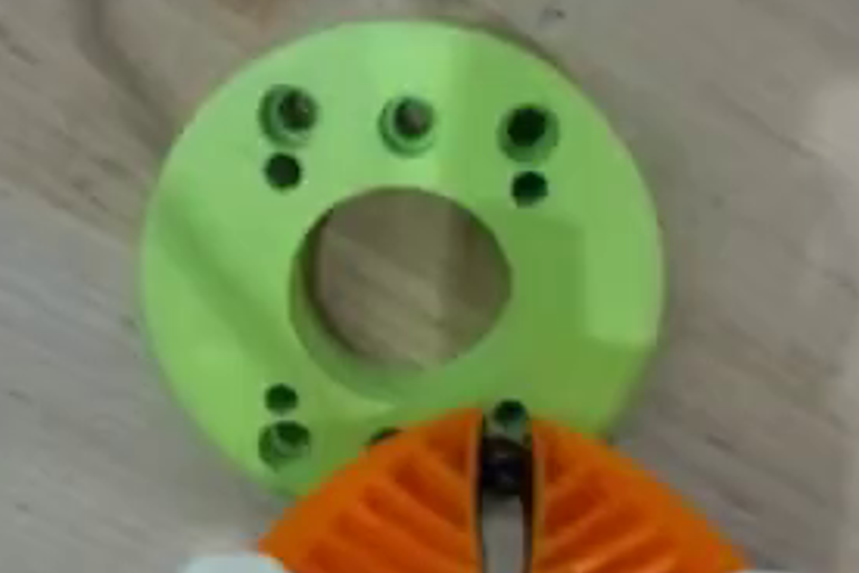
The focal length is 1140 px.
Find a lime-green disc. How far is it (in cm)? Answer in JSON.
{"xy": [384, 107], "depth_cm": 19.8}
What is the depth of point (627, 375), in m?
0.20
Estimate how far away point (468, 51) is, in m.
0.20
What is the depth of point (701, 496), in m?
0.23
